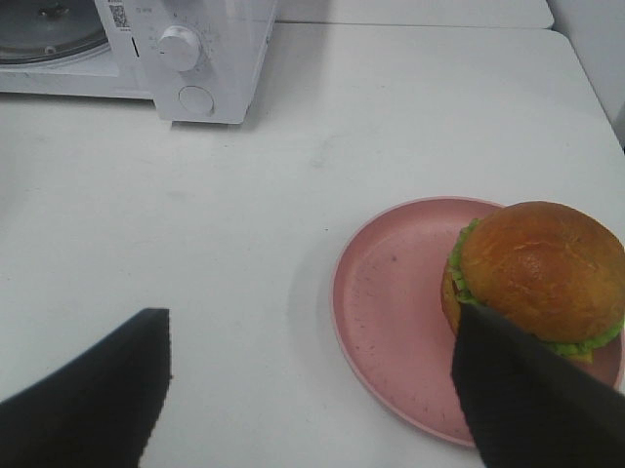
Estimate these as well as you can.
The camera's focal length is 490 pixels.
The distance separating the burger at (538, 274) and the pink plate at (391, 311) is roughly 12 centimeters.
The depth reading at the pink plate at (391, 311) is 39 centimeters.
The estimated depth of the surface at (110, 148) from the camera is 53 centimeters.
